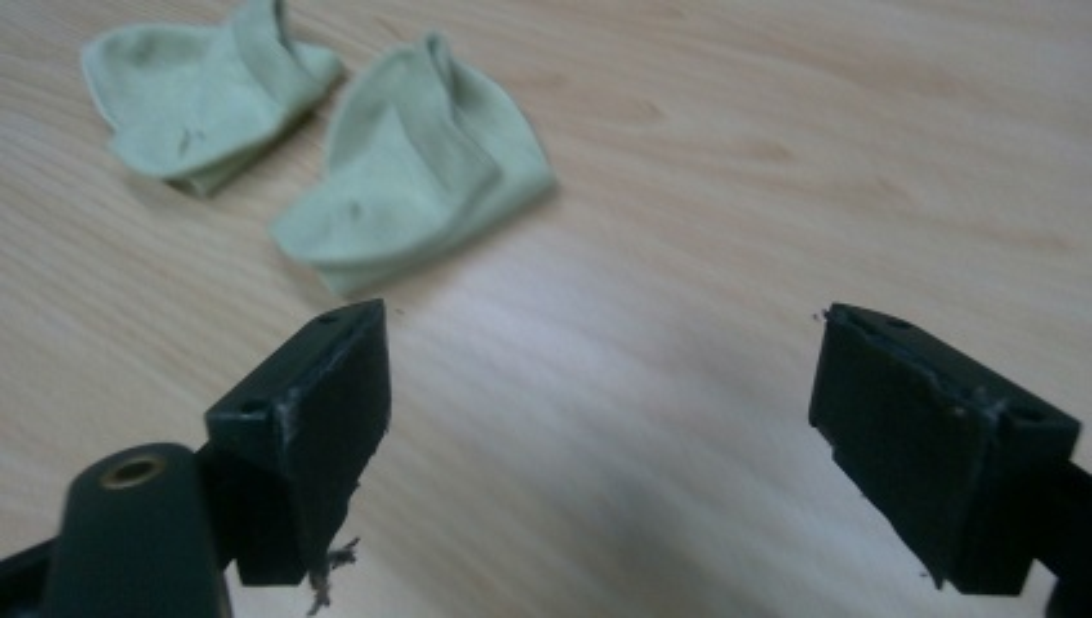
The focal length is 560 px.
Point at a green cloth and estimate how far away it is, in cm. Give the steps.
Position in the image: (439, 166)
Edges: (273, 237), (509, 99)
Span in the image = √((509 - 273)² + (237 - 99)²) = 273 px
Actual span ≈ 9.8 cm
Distance from the camera = focal length · actual span / span in the image = 560 · 9.8 / 273 = 20.1 cm
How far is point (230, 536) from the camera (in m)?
0.07
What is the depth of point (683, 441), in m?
0.15
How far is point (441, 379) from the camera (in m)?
0.16
